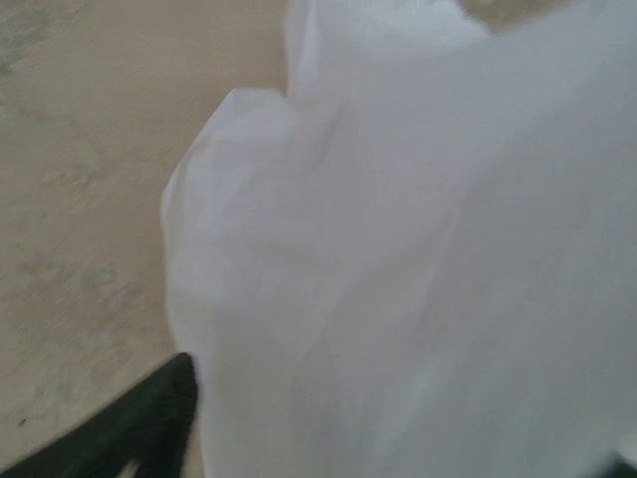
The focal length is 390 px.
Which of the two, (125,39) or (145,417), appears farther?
(125,39)

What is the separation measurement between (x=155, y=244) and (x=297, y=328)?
0.410ft

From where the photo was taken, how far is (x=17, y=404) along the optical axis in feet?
0.803

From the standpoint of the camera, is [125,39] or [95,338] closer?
[95,338]

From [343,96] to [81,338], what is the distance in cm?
28.0

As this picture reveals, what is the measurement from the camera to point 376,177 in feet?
1.034

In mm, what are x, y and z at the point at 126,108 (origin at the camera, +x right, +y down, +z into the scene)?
(-170, -116, 348)

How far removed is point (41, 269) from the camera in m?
0.283

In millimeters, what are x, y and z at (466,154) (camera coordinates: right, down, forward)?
(128, -69, 327)

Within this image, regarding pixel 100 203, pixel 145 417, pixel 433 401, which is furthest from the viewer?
pixel 100 203

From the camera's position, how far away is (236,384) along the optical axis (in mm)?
246

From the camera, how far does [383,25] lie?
0.377 m

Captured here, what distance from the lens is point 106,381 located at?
0.251 metres

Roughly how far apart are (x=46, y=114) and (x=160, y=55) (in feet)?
0.384

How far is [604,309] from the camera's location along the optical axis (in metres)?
0.292

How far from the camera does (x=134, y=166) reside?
322mm

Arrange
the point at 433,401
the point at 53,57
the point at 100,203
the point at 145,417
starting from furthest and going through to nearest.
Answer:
the point at 53,57
the point at 100,203
the point at 433,401
the point at 145,417

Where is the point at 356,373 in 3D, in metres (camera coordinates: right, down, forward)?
(0.028, 0.091, 0.256)

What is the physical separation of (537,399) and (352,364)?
0.127m

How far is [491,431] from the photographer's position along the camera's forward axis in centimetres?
24.7

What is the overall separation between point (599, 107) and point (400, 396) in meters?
0.330

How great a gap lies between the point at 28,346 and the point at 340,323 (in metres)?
0.213

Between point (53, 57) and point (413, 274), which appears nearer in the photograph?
point (413, 274)
